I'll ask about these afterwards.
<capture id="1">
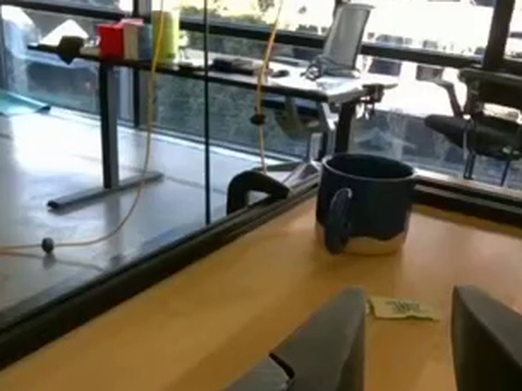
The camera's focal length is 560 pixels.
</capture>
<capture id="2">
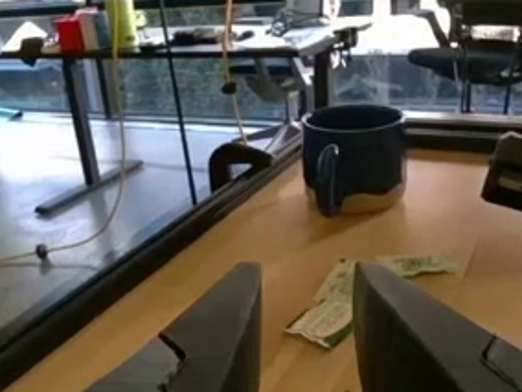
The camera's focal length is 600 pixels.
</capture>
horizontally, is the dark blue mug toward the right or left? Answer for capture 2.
right

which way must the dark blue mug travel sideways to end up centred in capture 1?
left

